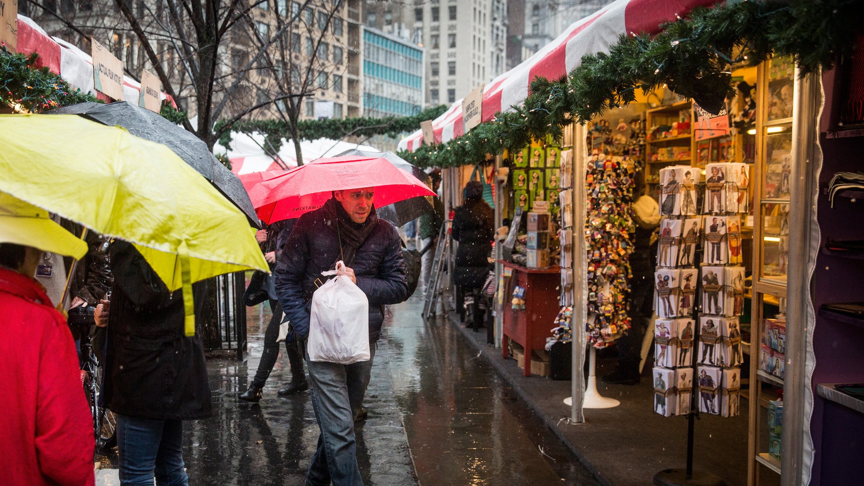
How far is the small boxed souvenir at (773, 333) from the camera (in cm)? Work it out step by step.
Endpoints: (774, 318), (774, 350)
True size ≈ 14.6 cm
Size in pixels = 350 − 318 = 32 px
Focal length ≈ 770 px
Depth = focal length × true size / size in pixels = 770 × 14.6 / 32 = 351.3 cm
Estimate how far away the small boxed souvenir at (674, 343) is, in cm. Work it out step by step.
Endpoints: (674, 319), (674, 368)
True size ≈ 31.0 cm
Size in pixels = 368 − 319 = 49 px
Depth = focal length × true size / size in pixels = 770 × 31.0 / 49 = 487.1 cm
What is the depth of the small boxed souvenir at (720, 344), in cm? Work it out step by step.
Endpoints: (720, 316), (720, 365)
True size ≈ 30.3 cm
Size in pixels = 365 − 316 = 49 px
Depth = focal length × true size / size in pixels = 770 × 30.3 / 49 = 476.1 cm
